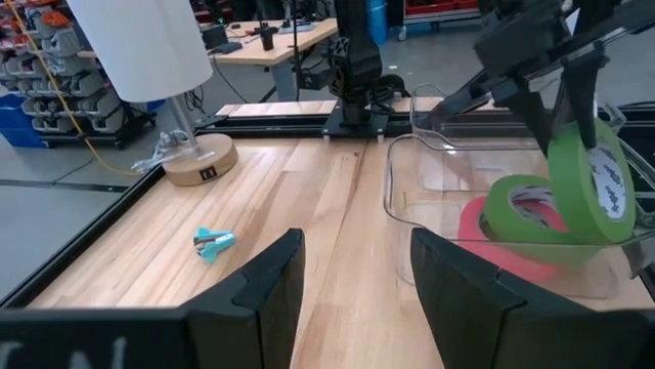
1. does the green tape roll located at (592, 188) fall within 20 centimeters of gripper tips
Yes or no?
no
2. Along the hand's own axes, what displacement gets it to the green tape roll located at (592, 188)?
22.7 centimeters right, then 4.6 centimeters down, then 18.4 centimeters forward
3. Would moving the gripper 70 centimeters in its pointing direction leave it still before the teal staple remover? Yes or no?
no
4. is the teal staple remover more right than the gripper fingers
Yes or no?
no
